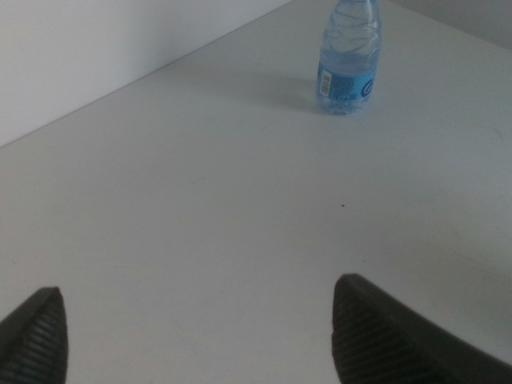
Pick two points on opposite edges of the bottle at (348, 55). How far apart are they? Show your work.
True size ≈ 6.3 cm
Opposite edges: (320, 53), (378, 59)
Apparent size = sqrt((378 - 320)^2 + (59 - 53)^2) = 58 px
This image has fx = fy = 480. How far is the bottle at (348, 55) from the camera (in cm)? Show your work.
Depth = focal length * true size / apparent size = 480 * 6.3 / 58 = 52.1 cm
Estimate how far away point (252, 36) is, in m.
0.72
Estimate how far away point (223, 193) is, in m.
0.52
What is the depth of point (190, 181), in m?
0.54
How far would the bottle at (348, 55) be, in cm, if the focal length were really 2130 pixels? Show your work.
Depth = focal length * true size / apparent size = 2130 * 6.3 / 58 = 231.4 cm
